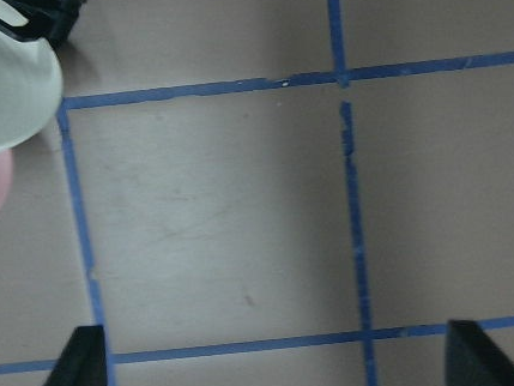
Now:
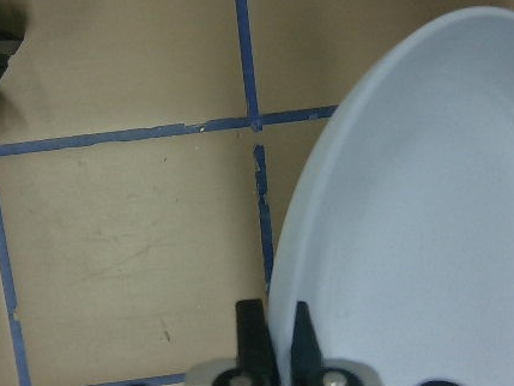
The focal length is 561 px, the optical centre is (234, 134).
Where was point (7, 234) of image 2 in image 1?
[83, 191]
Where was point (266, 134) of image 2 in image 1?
[353, 91]
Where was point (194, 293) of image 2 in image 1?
[276, 257]
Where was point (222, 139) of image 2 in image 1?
[306, 95]
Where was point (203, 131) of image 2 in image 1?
[286, 86]
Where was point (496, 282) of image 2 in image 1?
out of view
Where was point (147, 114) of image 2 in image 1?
[228, 64]
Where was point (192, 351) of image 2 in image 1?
[273, 318]
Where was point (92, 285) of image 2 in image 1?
[170, 247]
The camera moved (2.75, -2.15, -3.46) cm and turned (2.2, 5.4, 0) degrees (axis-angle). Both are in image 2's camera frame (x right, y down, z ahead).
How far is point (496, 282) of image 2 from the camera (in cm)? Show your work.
In image 1: out of view, so can't triangulate
Estimated depth ≈ 23.5 cm
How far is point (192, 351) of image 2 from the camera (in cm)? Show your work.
In image 1: (273, 318)
Lens distortion: small
Without the rotation = (273, 318) rotated by (-2.2, -5.4, 0) degrees = (220, 342)
Disparity in x = 220 - 192 = 28 px
Pixels from centre = 220 - 234 = -14 px
Depth = (focal length × move right - pixels from centre × move ahead) / disparity = (561 × 2.75 - (-14) × (-3.46)) / 28 = (1542.75 - 48.44) / 28 = 1494.31 / 28 = 53.4 cm
